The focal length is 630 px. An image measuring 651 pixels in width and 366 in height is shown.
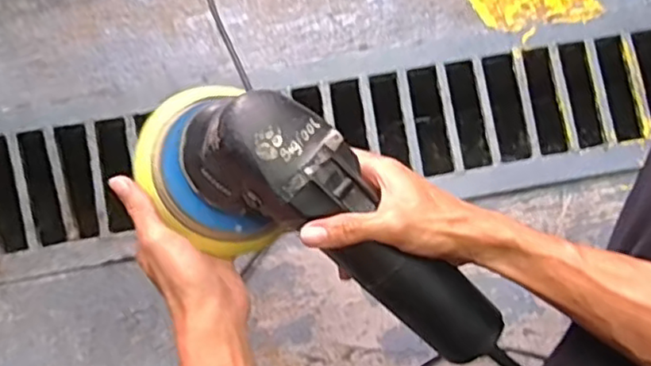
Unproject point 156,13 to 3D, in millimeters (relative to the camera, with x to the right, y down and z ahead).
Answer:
(-229, -235, 950)

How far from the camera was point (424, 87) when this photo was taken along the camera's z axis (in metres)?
0.87

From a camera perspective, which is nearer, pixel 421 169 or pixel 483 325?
pixel 483 325

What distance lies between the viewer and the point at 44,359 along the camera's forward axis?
0.84 metres

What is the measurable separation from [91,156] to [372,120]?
0.38 meters

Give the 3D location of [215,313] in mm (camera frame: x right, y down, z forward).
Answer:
(-79, 98, 475)

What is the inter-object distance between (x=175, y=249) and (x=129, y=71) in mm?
505

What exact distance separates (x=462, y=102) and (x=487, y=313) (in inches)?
16.82

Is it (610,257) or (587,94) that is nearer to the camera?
(610,257)

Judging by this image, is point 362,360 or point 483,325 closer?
point 483,325

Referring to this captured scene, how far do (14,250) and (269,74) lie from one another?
410mm

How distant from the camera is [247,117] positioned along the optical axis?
0.46 m

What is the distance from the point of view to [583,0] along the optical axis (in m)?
0.87

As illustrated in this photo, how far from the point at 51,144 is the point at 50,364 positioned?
290 mm

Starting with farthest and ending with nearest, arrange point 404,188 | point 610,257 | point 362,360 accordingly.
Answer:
point 362,360, point 404,188, point 610,257

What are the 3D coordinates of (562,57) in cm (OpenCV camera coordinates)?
(33.1, -17.5, 85.6)

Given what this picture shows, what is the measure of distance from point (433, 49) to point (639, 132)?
30.6 centimetres

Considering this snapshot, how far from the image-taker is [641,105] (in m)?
0.83

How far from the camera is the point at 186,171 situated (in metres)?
0.53

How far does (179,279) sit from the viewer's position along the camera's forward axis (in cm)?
47.8

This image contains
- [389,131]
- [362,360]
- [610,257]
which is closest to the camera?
[610,257]

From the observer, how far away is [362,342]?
2.602ft

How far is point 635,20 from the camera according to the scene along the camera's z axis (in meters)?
0.85
